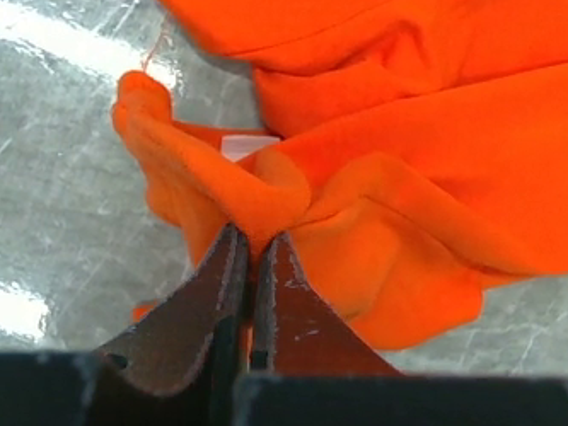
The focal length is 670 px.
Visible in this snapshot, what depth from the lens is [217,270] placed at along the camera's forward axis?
115 mm

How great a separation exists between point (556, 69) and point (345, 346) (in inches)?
10.87

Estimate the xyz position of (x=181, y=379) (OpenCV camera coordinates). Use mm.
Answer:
(-10, 17, 70)

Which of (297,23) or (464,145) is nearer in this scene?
(297,23)

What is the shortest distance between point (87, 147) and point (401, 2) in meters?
0.154

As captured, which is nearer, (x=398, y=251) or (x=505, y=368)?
(x=398, y=251)

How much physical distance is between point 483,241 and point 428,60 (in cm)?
8.8

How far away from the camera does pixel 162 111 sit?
284 mm

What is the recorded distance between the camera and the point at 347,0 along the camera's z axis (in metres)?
0.294

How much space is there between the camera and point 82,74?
28.7 cm

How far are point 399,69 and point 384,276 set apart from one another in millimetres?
96

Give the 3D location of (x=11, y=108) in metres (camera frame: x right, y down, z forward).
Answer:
(-0.116, -0.045, 0.282)

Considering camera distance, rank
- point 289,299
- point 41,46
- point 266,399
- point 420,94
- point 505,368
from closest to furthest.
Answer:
point 266,399, point 289,299, point 41,46, point 420,94, point 505,368

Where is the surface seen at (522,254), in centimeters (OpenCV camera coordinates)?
(11.5, 2.0, 32.2)

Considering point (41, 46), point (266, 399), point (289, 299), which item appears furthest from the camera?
point (41, 46)

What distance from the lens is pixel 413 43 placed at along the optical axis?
30.4 cm

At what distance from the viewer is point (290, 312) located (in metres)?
0.096

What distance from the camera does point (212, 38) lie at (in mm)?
285

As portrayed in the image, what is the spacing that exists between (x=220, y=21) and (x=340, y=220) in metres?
0.100

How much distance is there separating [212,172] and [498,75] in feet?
0.643

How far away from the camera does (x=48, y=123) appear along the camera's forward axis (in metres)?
0.286

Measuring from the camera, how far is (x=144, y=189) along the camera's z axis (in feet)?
0.972
